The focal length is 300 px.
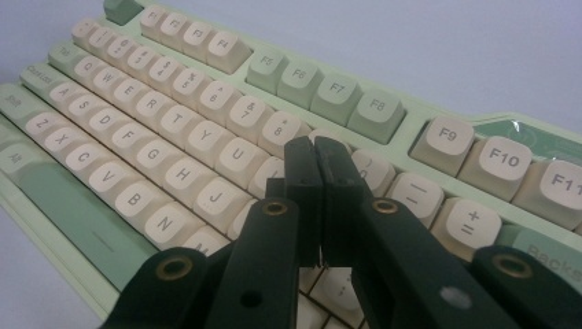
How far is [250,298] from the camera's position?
0.164 ft

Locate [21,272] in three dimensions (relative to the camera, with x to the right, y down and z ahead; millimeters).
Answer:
(-123, 49, 136)

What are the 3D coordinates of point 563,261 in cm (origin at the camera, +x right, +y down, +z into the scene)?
(7.8, 2.7, 8.5)

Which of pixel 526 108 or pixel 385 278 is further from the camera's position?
pixel 526 108

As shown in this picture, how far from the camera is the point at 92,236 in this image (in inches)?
4.42

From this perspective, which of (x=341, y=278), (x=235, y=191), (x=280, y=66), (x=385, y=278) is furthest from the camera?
(x=280, y=66)

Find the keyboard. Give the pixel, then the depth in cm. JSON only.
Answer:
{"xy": [172, 103], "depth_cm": 14.1}

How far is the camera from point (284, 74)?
0.436 ft

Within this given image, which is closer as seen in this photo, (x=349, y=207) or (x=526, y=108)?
(x=349, y=207)

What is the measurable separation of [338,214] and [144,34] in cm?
16.7

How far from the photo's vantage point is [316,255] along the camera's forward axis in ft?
0.26

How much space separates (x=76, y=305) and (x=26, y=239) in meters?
0.05

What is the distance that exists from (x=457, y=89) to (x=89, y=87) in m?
0.20

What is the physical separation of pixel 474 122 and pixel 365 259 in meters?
0.08

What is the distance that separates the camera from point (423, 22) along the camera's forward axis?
0.20 meters

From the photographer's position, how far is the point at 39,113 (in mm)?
150

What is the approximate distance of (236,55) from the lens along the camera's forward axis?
0.15 meters

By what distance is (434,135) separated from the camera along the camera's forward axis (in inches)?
4.24
